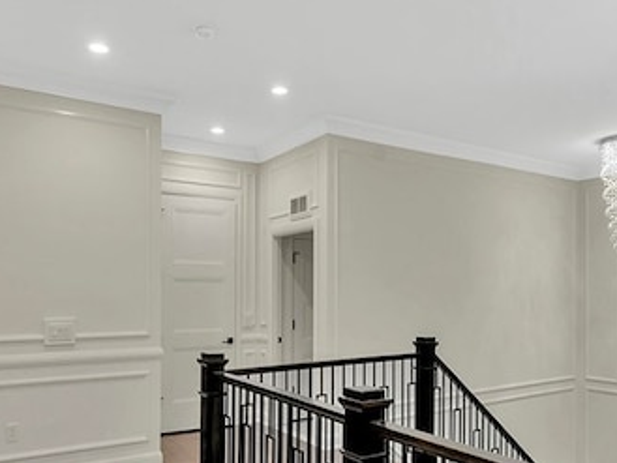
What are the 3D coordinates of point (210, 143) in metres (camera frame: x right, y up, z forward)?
(-0.95, 0.83, 5.95)

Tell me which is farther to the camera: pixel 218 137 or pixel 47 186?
pixel 218 137

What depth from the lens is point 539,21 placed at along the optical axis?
11.2ft

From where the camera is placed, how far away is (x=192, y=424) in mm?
5622

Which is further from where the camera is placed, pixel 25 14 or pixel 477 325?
pixel 477 325

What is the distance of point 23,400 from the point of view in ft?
13.1

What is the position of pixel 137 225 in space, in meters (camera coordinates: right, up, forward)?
(-1.30, 0.02, 4.57)

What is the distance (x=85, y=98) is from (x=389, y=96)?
2236mm

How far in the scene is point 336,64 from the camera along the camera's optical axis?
4069 mm

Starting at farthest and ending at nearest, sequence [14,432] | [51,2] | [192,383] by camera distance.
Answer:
[192,383], [14,432], [51,2]

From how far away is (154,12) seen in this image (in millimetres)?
3398

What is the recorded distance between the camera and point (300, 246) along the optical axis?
6213 millimetres

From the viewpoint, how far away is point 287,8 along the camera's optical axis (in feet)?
10.9

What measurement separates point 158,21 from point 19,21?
2.56 feet

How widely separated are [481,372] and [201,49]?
13.3 feet

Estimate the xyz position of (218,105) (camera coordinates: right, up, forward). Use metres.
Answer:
(-0.72, 0.98, 4.91)

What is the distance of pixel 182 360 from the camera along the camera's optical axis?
566 cm

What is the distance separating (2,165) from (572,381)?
20.0 ft

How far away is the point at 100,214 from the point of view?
175 inches

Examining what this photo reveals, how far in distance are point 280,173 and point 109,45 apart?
2331 millimetres

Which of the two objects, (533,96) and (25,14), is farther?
(533,96)

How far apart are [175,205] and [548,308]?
13.8ft

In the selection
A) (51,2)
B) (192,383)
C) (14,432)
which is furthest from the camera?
(192,383)
